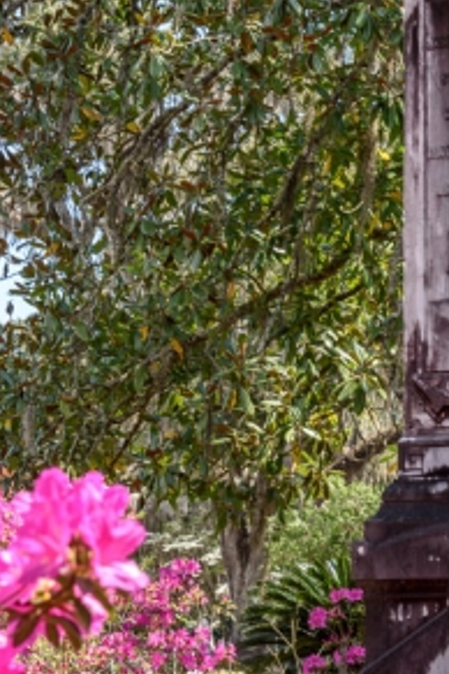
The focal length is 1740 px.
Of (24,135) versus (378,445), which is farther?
(378,445)

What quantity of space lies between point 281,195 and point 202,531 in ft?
96.4

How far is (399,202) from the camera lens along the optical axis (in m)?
12.1

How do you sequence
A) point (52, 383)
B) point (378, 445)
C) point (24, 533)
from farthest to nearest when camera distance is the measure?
1. point (378, 445)
2. point (52, 383)
3. point (24, 533)

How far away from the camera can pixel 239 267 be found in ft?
37.2

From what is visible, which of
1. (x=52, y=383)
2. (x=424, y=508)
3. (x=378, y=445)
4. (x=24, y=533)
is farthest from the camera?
(x=378, y=445)

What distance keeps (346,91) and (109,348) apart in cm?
224

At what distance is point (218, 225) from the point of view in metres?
11.0

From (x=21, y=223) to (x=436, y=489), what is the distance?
20.0 ft

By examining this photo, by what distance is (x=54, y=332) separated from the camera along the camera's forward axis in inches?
428

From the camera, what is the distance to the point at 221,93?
11367mm

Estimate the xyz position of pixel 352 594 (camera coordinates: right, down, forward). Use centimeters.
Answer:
(71, 142, 953)

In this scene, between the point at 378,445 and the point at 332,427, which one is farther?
the point at 378,445

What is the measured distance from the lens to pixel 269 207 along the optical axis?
11934 mm

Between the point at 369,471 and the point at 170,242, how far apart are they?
42.1 feet

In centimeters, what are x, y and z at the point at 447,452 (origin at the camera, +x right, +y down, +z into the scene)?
(82, 42, 635)

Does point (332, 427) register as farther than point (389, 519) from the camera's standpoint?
Yes

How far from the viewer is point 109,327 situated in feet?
37.2

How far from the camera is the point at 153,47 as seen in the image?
1055 centimetres

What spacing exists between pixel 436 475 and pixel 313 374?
515cm

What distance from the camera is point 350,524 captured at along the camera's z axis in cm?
2270

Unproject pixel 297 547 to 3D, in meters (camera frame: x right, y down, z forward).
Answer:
(1.01, 2.94, 24.18)

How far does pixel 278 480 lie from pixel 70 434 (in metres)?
1.70
